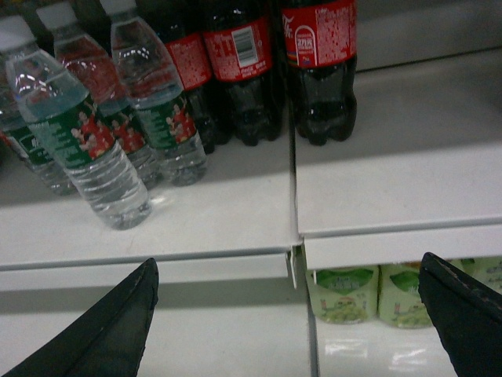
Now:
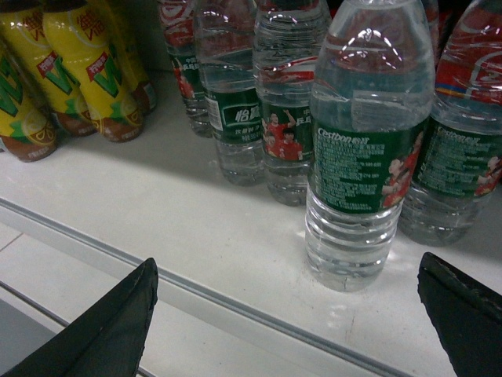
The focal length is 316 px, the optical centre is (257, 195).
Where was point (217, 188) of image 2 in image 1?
[49, 202]
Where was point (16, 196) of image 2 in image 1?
out of view
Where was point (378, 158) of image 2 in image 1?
[61, 130]
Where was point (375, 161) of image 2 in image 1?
[61, 132]
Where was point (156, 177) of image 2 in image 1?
out of view
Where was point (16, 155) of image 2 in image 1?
out of view
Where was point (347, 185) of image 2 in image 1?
[61, 151]
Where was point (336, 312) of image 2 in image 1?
[123, 241]
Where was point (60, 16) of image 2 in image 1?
out of view
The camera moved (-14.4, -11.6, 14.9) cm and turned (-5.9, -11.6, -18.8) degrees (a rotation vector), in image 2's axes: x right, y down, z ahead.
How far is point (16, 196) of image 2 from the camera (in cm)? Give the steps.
Same point in image 1: out of view, so can't triangulate
Depth ≈ 38.8 cm
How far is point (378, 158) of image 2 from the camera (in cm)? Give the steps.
Same point in image 1: (61, 130)
Lens distortion: small
Without the rotation = (61, 130) rotated by (5.9, 11.6, 18.8) degrees = (168, 56)
Shift in x = 168 - 378 = -210 px
Pixels from centre = 168 - 257 = -89 px
Depth = (focal length * move right - pixels from centre * move ahead) / shift = (316 * (-14.4) - (-89) * 14.9) / (-210) = (-4550.4 - (-1326.1)) / (-210) = -3224.3 / (-210) = 15.4 cm
